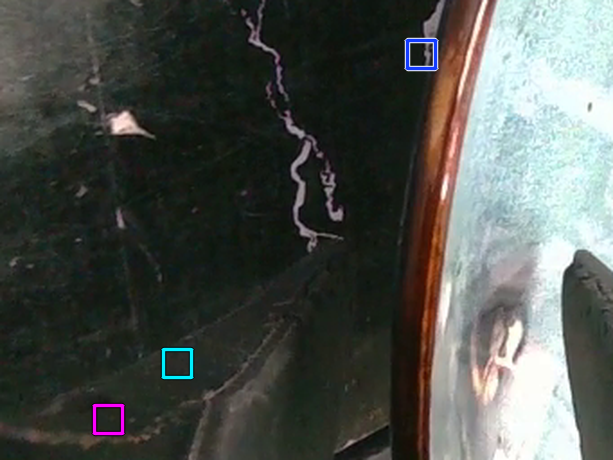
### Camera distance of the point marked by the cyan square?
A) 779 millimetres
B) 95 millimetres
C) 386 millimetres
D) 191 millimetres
B)

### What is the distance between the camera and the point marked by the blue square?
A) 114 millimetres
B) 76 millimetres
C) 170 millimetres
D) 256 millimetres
C)

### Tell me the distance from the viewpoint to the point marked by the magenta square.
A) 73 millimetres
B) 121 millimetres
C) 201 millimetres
A)

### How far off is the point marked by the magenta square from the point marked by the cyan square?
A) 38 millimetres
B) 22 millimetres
B)

